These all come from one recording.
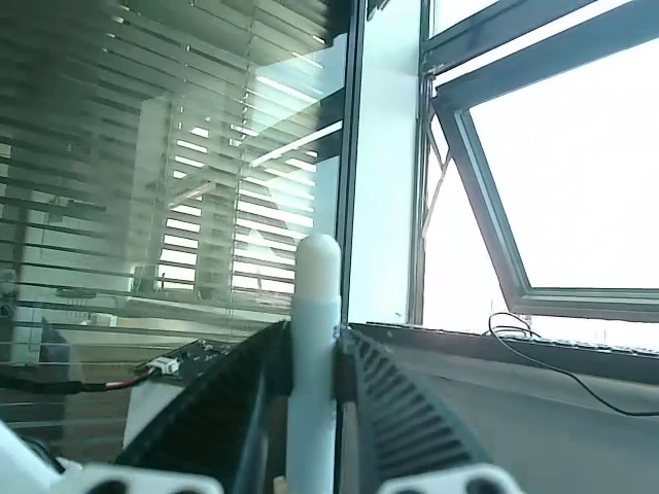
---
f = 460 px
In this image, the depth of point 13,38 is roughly 52.9cm.
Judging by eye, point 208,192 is 65.6cm from the camera.
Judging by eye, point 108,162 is 58.3cm from the camera.
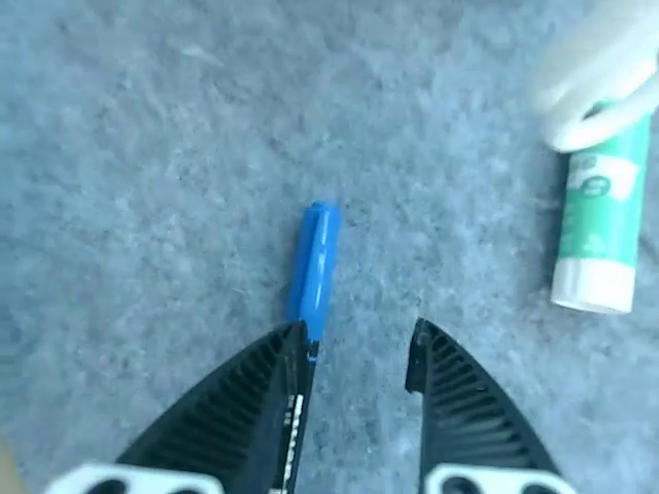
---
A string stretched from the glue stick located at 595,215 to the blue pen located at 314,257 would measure 8.1cm.
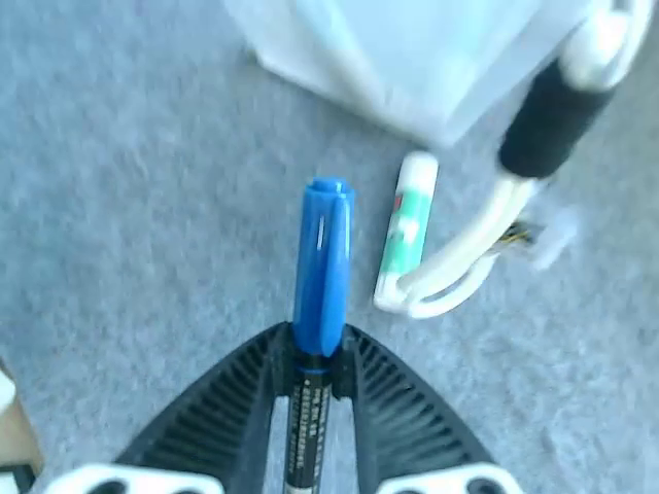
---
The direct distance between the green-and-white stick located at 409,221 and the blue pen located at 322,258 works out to 13.7cm.
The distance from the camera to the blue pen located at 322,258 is 11.0cm.
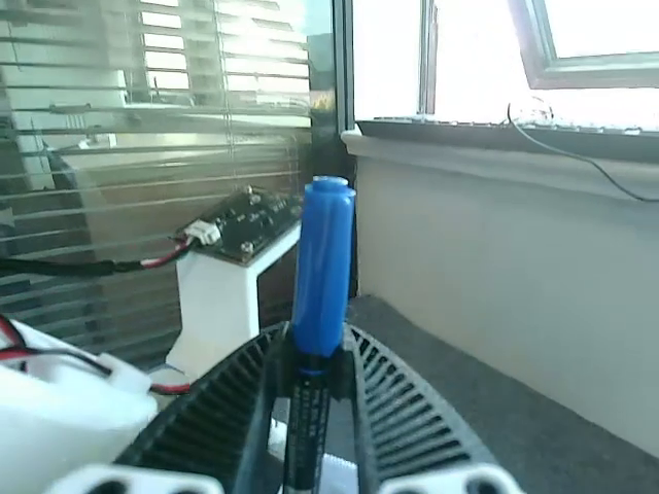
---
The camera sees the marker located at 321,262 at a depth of 10.7cm.
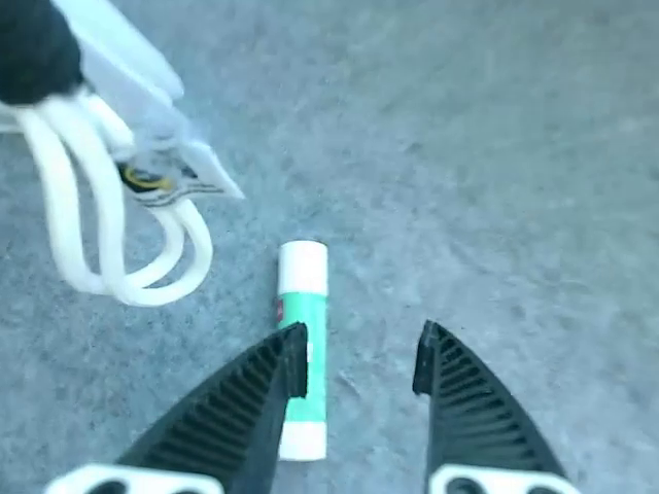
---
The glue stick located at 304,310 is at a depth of 18.2cm.
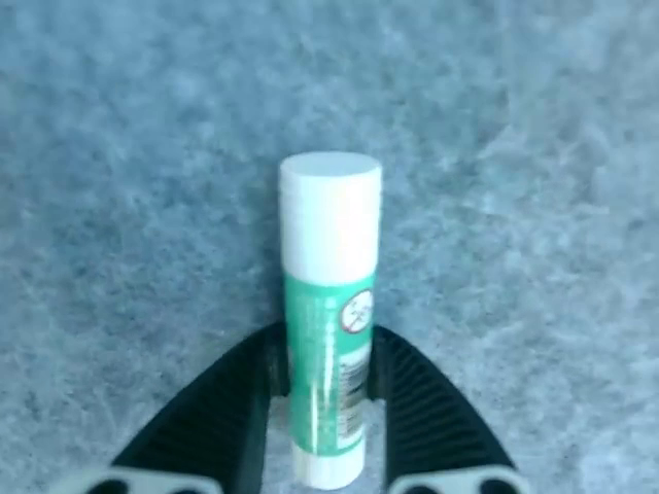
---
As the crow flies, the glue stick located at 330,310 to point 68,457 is 10.5cm.
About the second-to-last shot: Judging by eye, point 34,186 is 21.2cm from the camera.
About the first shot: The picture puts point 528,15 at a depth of 75.7cm.
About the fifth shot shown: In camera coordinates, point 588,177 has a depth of 23.1cm.
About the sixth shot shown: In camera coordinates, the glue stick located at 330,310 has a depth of 10.3cm.
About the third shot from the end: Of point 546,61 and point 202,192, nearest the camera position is point 202,192.
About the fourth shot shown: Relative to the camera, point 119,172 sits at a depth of 55.8cm.
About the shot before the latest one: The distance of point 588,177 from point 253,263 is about 16.9cm.
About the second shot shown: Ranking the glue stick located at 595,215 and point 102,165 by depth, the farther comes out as point 102,165.
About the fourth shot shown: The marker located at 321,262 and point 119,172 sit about 52.9cm from each other.
